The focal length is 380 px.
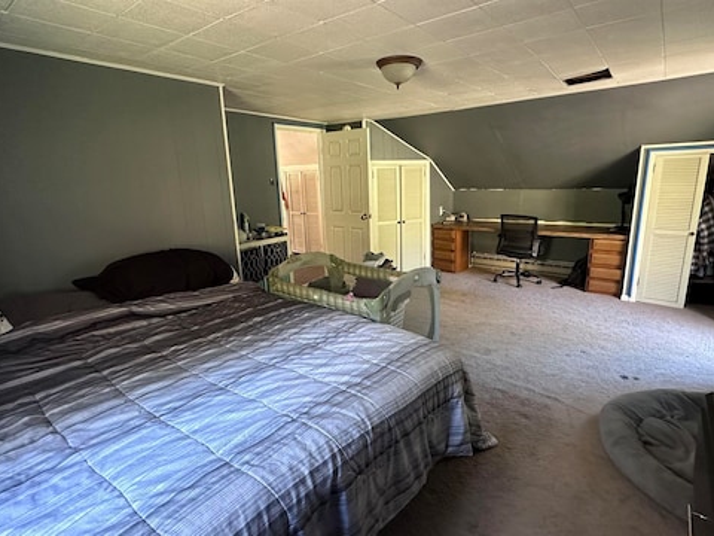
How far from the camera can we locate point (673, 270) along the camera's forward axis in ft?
12.5

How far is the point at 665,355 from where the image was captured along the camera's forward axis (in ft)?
9.46

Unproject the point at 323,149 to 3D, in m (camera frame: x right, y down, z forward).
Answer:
(-0.45, -1.65, 5.28)

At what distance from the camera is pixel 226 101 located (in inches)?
157

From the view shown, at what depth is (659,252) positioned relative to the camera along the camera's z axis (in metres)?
3.85

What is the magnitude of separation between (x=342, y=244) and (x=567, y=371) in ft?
11.1

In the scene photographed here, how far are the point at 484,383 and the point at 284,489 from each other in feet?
6.38

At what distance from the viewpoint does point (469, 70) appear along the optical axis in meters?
2.91

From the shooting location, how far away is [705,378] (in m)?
2.53

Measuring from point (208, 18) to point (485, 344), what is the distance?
2.98m

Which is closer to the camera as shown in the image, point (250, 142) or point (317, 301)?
point (317, 301)

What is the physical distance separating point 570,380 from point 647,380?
518mm

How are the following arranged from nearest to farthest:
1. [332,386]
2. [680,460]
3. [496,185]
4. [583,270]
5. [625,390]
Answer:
[332,386], [680,460], [625,390], [583,270], [496,185]

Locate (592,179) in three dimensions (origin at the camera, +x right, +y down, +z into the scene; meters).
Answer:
(3.07, -1.15, 4.78)

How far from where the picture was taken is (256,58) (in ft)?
8.56

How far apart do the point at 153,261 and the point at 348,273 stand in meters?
1.39

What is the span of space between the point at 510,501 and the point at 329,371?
3.35ft

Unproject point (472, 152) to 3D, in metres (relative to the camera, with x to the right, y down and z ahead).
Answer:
(1.61, -1.60, 5.17)

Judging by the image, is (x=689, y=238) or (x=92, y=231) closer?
(x=92, y=231)

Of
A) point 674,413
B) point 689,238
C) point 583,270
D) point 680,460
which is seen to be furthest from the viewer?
point 583,270

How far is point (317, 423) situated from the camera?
1.25 metres

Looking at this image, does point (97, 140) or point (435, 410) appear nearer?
point (435, 410)

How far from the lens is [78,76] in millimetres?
2595
